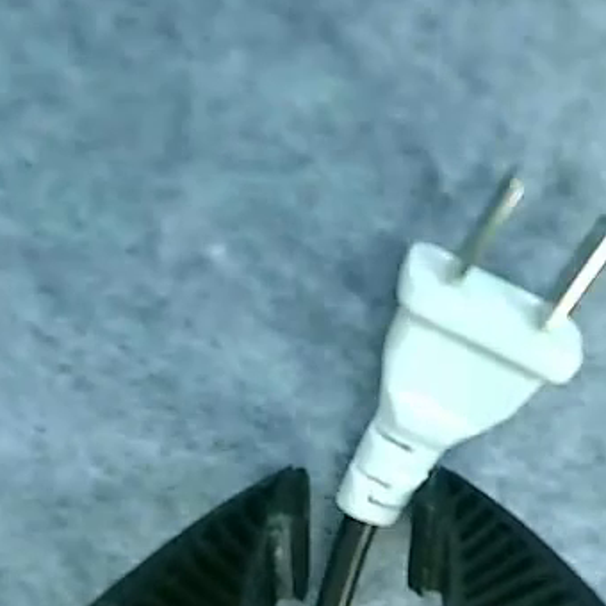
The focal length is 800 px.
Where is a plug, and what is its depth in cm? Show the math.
Location: (473, 344)
Edge pixels: (389, 331), (559, 384)
Size in pixels = √((559 - 389)² + (384 - 331)²) = 178 px
True size ≈ 2.2 cm
Depth = focal length · true size / size in pixels = 800 · 2.2 / 178 = 9.9 cm
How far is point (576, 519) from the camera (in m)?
0.122
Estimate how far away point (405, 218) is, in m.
0.100
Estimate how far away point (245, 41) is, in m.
0.091
